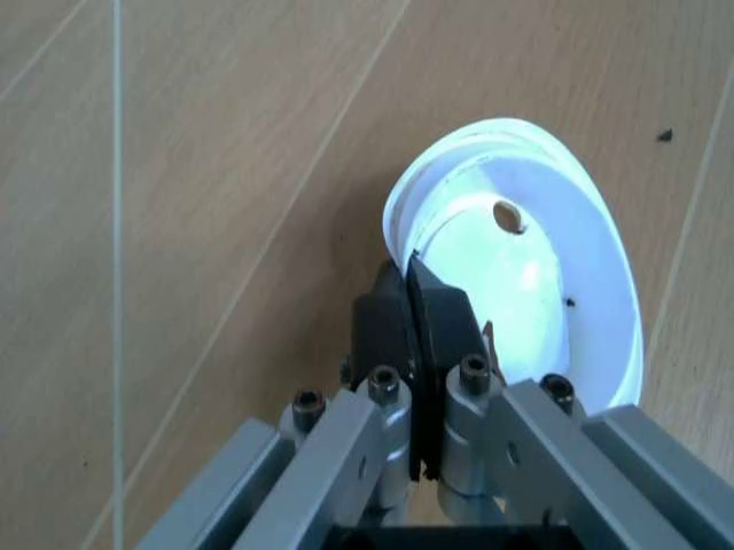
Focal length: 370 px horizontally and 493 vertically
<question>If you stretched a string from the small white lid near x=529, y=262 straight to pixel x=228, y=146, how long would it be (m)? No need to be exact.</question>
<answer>0.13 metres</answer>
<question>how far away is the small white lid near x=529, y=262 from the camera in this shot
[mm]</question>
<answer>145 millimetres</answer>
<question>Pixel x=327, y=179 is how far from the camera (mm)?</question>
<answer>157 millimetres</answer>
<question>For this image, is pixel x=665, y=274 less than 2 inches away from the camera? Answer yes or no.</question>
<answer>no</answer>
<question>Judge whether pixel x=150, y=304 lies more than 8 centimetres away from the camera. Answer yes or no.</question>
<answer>yes</answer>
